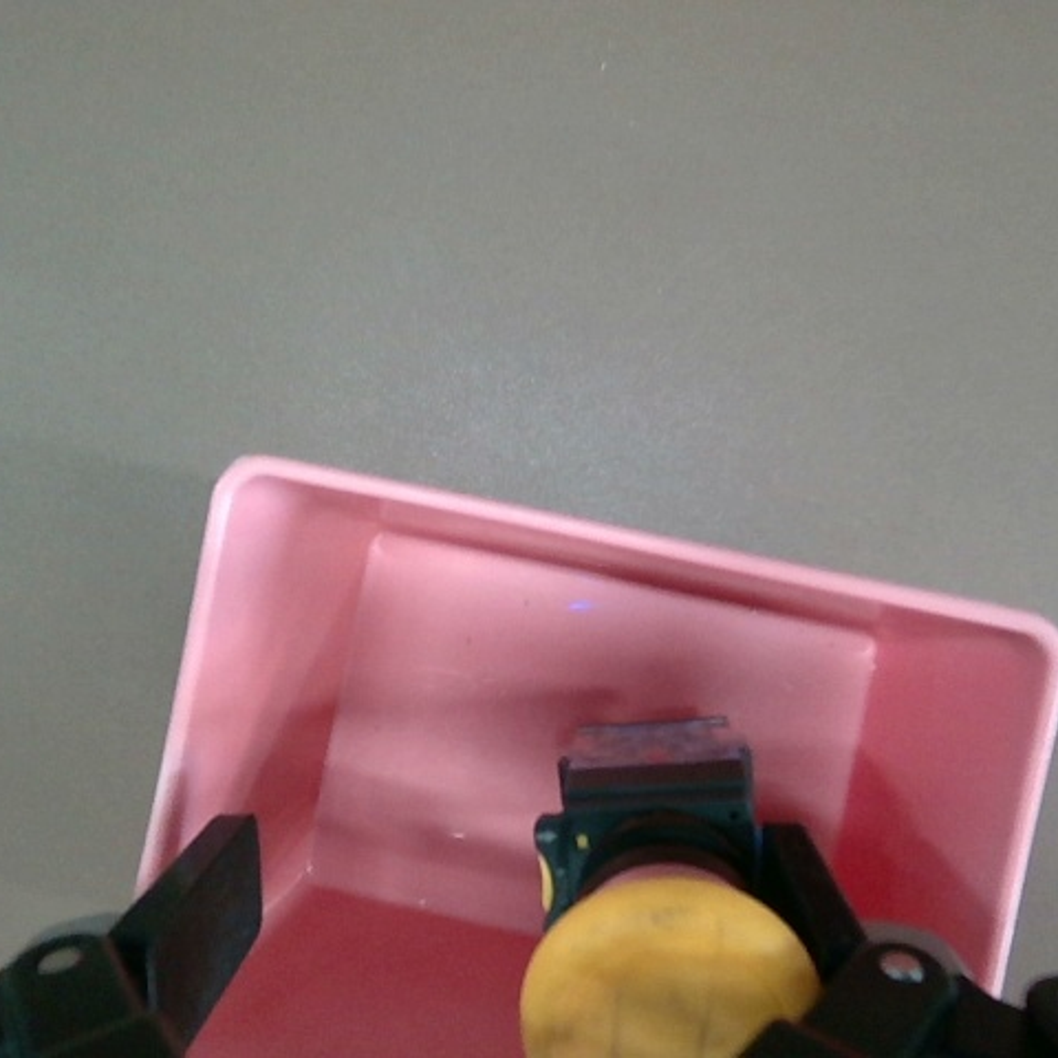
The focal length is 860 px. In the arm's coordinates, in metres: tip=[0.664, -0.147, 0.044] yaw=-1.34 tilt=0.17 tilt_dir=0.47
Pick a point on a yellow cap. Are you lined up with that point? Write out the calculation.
Yellow cap: at (660, 968)
Spot straight below the gripper: (535, 786)
Gap right in the image ≈ 0.024 m
Gap up in the image ≈ 0.000 m
Image right, in the arm's axes = (cos(yaw), sin(yaw)) = (cos(-1.34), sin(-1.34)) = (0.229, -0.973)
Image up, in the arm's axes = (-sin(yaw), cos(yaw)) = (0.973, 0.229)
Move = gap right * image right + gap up * image up = 0.024 * (0.229, -0.973) + 0.000 * (0.973, 0.229) = (0.005, -0.023) m
Goal = tip + move = (0.664, -0.147) + (0.005, -0.023) = (0.669, -0.170) m
Distance to move = sqrt(0.005^2 + (-0.023)^2) = 0.024 m
Lined up (within 0.02 m)? 0.024 >= 0.02, so no
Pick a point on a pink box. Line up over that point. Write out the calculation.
Pink box: at (404, 649)
Spot straight below the gripper: (535, 786)
Gap right in the image ≈ -0.032 m
Gap up in the image ≈ 0.034 m
Image right, in the arm's axes = (cos(yaw), sin(yaw)) = (cos(-1.34), sin(-1.34)) = (0.229, -0.973)
Image up, in the arm's axes = (-sin(yaw), cos(yaw)) = (0.973, 0.229)
Move = gap right * image right + gap up * image up = -0.032 * (0.229, -0.973) + 0.034 * (0.973, 0.229) = (0.026, 0.039) m
Goal = tip + move = (0.664, -0.147) + (0.026, 0.039) = (0.690, -0.108) m
Distance to move = sqrt(0.026^2 + 0.039^2) = 0.047 m
Lined up before the move (within 0.02 m)? 0.047 >= 0.02, so no
